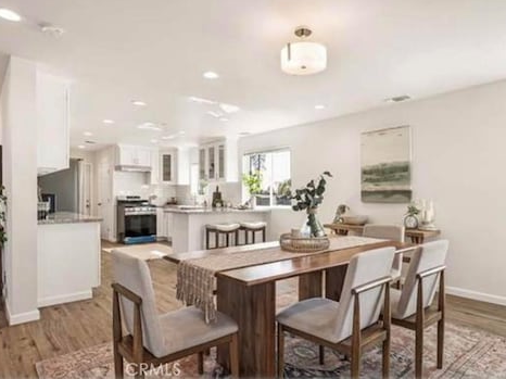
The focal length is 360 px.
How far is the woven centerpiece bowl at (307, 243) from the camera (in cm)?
275.6
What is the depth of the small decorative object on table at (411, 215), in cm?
444.5
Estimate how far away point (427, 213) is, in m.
4.395
